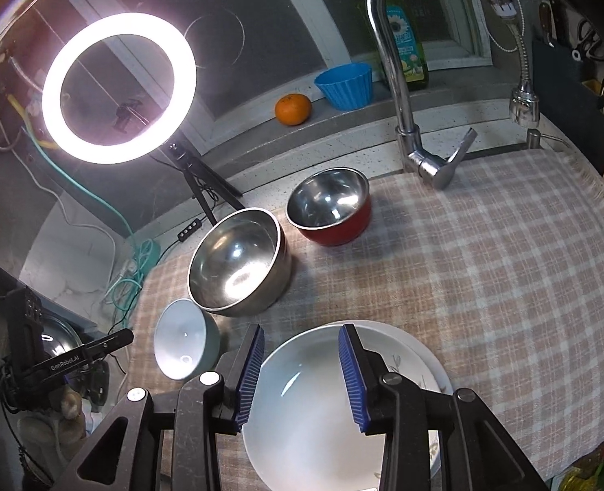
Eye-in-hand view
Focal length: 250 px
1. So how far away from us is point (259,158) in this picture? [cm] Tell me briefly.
The estimated depth of point (259,158) from the camera is 50.1 centimeters.
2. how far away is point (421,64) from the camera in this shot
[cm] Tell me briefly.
The estimated depth of point (421,64) from the camera is 33.7 centimeters.
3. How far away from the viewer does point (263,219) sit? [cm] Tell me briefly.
Relative to the camera, point (263,219) sits at a depth of 32.7 centimeters.
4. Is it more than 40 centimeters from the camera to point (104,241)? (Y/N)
Y
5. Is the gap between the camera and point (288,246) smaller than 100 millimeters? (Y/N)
N
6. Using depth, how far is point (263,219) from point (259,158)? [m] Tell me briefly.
The distance separating point (263,219) and point (259,158) is roughly 0.232 meters.
